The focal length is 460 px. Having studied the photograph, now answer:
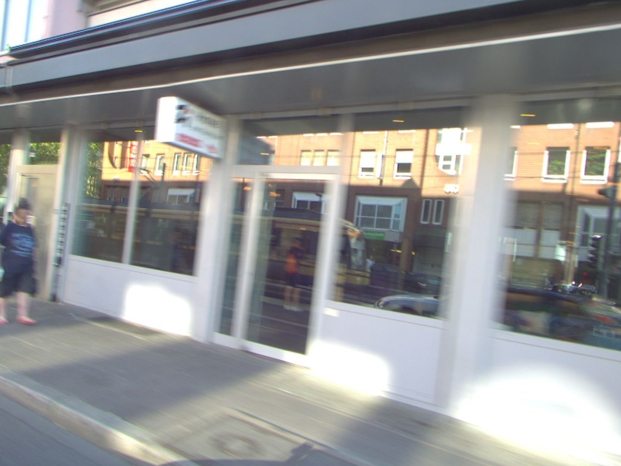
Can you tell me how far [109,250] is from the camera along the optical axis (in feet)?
27.4

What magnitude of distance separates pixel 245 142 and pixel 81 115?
2650 millimetres

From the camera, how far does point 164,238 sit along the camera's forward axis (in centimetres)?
958

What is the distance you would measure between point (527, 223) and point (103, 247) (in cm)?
963

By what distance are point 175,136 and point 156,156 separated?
14.0 ft

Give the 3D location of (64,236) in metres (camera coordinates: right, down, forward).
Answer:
(-4.19, 0.06, 7.51)

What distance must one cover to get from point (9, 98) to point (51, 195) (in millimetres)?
1625

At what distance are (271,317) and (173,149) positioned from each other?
6033 mm

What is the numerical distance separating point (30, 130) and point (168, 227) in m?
3.10

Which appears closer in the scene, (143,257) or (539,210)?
(143,257)

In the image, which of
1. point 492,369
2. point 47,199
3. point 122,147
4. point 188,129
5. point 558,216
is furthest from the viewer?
point 558,216

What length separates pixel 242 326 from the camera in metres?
5.64

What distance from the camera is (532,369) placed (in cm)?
424

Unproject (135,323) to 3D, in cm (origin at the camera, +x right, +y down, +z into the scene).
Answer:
(-263, 131, 662)

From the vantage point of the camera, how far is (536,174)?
30.7 ft

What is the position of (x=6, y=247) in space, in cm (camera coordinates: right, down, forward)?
(-399, 17, 573)

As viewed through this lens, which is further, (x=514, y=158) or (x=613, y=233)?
(x=613, y=233)

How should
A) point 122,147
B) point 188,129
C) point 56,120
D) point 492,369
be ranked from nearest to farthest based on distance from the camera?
point 492,369, point 188,129, point 56,120, point 122,147

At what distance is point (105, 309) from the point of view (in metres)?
6.98

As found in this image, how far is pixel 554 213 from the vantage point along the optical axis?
11280 millimetres

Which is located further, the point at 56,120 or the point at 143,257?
the point at 143,257

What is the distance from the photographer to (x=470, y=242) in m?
4.51

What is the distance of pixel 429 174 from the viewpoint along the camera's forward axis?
33.8ft
